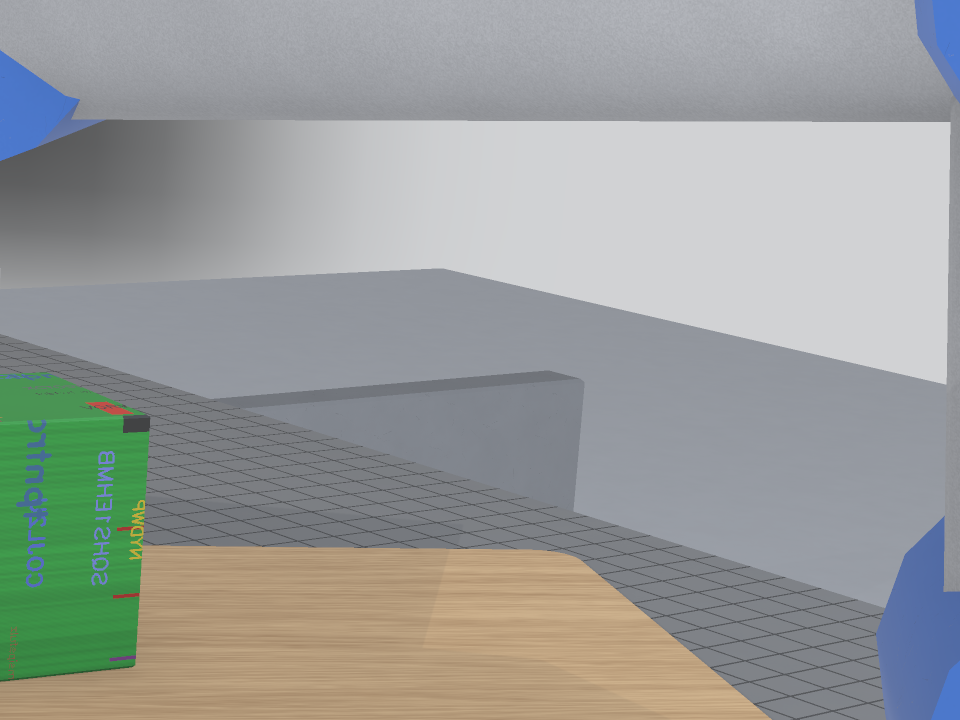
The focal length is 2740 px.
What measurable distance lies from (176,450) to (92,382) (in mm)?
146

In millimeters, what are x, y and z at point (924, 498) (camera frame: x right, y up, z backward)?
(771, -240, -4751)

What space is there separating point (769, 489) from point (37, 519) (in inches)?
156.62

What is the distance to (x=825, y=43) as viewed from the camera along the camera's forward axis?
485 millimetres

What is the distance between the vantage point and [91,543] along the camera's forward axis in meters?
0.809

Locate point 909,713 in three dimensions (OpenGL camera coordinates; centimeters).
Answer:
(7.5, -6.2, -47.9)

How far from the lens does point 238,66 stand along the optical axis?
571mm

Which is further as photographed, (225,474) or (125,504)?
(225,474)

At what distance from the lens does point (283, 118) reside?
586mm

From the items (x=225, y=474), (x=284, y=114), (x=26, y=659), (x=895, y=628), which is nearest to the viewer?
(x=895, y=628)

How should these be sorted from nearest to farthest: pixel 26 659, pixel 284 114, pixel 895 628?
pixel 895 628 → pixel 284 114 → pixel 26 659

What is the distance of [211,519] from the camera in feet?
3.367

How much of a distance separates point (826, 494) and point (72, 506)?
398.5 cm

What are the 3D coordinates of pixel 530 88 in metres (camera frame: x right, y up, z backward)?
(0.010, 0.053, -0.532)

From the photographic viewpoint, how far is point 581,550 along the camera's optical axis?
1.025 meters

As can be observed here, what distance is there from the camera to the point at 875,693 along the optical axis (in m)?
0.867

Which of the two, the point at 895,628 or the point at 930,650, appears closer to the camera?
the point at 930,650

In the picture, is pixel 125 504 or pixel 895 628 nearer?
pixel 895 628

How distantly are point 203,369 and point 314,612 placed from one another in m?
4.538

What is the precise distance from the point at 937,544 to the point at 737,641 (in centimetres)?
39.5

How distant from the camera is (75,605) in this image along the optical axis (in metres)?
0.810

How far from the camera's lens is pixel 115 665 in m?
0.822

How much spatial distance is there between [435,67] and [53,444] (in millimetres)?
292
